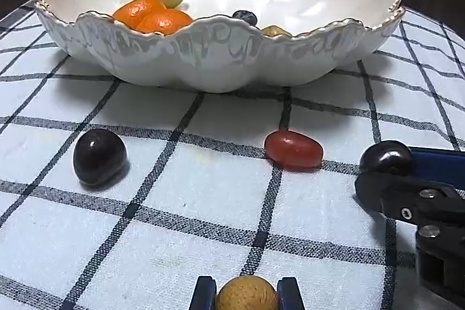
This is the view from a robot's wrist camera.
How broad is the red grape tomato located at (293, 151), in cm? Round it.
around 2 cm
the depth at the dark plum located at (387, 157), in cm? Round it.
around 15 cm
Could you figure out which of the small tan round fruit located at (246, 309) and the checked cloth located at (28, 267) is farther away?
the checked cloth
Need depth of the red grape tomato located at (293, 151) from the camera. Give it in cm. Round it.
around 17 cm
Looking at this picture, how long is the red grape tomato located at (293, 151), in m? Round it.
around 0.03 m
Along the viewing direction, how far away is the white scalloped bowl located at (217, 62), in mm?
around 154 mm
